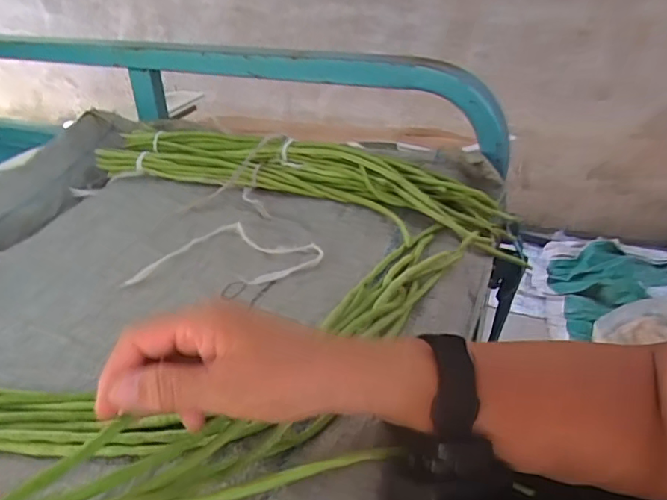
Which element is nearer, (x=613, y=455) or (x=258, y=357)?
(x=258, y=357)

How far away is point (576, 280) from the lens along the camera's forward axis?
5.914ft

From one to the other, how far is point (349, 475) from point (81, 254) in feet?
1.186

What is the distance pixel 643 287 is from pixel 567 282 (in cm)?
23.5

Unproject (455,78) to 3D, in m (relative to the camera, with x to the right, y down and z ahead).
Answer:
(0.134, -0.189, 0.580)

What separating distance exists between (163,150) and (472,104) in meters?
0.389

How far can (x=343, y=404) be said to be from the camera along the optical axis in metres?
0.264

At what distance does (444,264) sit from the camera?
0.459 metres

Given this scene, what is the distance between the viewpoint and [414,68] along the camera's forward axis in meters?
0.574

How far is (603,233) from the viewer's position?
2.048m

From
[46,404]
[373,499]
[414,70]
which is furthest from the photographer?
[414,70]

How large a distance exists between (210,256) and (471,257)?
9.80 inches

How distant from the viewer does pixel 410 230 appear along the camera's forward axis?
0.520m

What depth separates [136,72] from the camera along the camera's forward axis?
735 millimetres

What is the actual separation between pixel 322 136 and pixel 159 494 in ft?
2.003

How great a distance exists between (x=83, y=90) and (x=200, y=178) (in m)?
2.155

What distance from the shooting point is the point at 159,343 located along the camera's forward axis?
26.4 cm

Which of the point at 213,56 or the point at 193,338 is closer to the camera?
the point at 193,338

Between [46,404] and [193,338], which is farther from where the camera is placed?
[46,404]

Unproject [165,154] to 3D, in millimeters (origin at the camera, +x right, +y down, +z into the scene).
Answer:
(-218, -124, 666)

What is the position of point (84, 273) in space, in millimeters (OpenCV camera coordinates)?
(-238, 22, 487)

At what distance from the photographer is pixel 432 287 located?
44.4 centimetres

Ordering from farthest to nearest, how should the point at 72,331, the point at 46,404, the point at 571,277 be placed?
1. the point at 571,277
2. the point at 72,331
3. the point at 46,404
